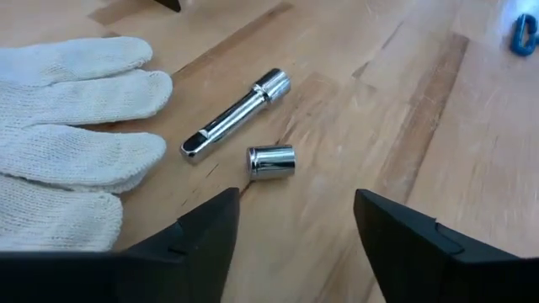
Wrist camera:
Picture this frame reflected across its vertical center line. On which side of the white glove at (68, 143), right or left, does the silver extension bar at (232, 119) land? left
To come at the white glove at (68, 143) from its side facing away from the gripper, should you approach it from its left or right, in the camera's view? left
